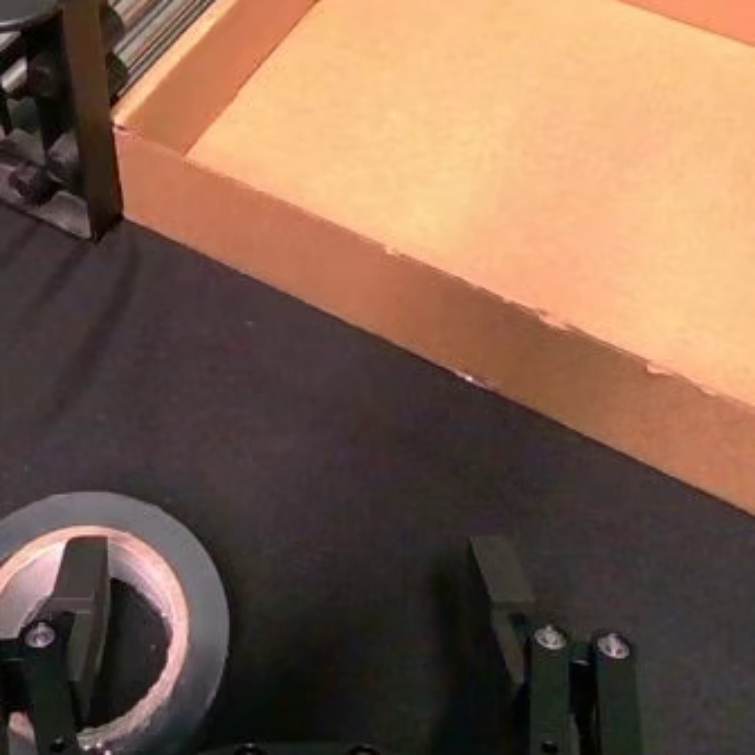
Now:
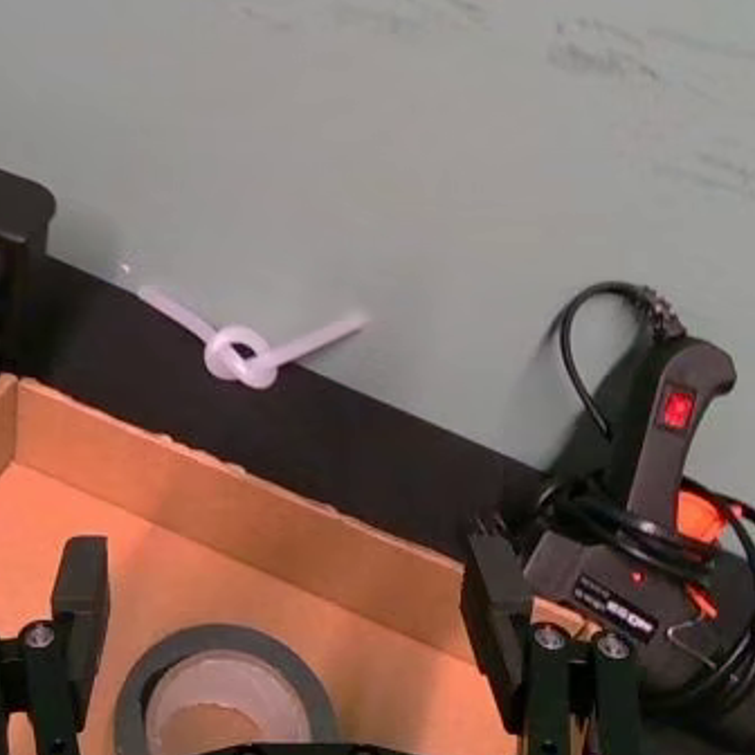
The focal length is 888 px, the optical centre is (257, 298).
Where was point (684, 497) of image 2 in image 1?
out of view
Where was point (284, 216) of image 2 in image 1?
out of view
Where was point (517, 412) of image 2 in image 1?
out of view
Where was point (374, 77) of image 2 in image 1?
out of view
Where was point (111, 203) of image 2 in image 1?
out of view
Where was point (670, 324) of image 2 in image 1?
out of view
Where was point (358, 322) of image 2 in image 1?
out of view
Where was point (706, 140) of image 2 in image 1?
out of view
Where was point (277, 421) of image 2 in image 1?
out of view
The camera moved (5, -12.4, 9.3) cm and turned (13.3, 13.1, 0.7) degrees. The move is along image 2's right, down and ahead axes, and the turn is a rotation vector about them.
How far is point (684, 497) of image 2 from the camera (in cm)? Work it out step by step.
Match in image 1: out of view, so can't triangulate
Estimated depth: about 27.8 cm
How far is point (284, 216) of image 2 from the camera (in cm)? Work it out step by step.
Match in image 1: out of view, so can't triangulate
Estimated depth: about 33.9 cm
